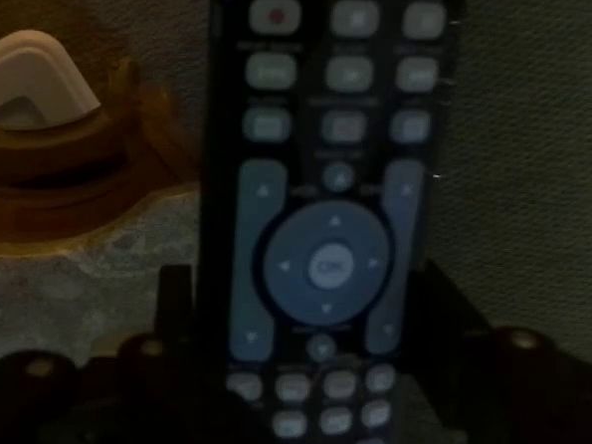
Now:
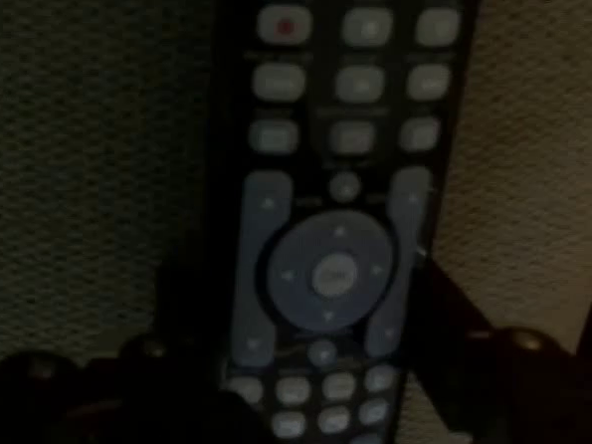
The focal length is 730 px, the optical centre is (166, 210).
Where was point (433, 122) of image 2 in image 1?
moved
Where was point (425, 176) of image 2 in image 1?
moved
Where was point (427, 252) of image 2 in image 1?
on the gripper
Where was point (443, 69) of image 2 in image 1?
moved
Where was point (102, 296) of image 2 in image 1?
out of view
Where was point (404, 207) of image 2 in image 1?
moved
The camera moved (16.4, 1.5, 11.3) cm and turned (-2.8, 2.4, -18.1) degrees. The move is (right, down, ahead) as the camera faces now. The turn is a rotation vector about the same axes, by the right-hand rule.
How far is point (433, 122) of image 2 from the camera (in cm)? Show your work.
Match in image 1: it moved, so can't triangulate
Depth ≈ 14.0 cm
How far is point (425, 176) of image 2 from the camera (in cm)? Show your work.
Match in image 1: it moved, so can't triangulate
Depth ≈ 14.3 cm
